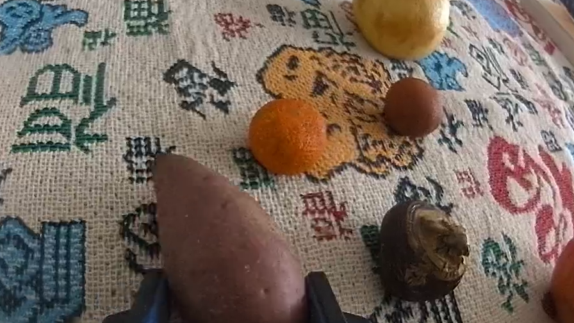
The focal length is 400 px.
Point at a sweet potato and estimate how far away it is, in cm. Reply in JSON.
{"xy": [230, 275], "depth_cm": 10.4}
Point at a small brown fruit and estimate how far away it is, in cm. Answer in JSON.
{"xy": [414, 106], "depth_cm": 18.1}
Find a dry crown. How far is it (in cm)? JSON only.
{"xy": [423, 252], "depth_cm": 13.2}
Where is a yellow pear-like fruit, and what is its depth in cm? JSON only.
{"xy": [401, 10], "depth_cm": 20.1}
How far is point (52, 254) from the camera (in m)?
0.129
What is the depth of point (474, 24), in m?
0.306
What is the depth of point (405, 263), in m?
0.134
